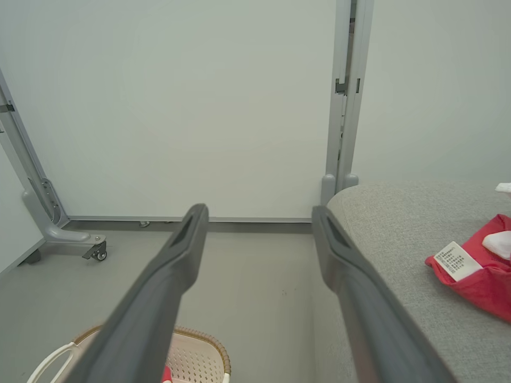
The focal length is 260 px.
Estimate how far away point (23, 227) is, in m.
0.783
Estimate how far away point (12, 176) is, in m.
0.747
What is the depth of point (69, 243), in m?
0.850
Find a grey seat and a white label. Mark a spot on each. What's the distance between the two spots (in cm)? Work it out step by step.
Grey seat: pixel (402, 218), depth ≈ 37.1 cm
White label: pixel (454, 259), depth ≈ 24.5 cm
Difference in the image plane ≈ 3.5 cm
Depth difference = 37.1 - 24.5 = 12.6 cm
Straight-line distance = sqrt(difference in the image plane^2 + depth difference^2) = sqrt(3.5^2 + 12.6^2) = 13.1 cm
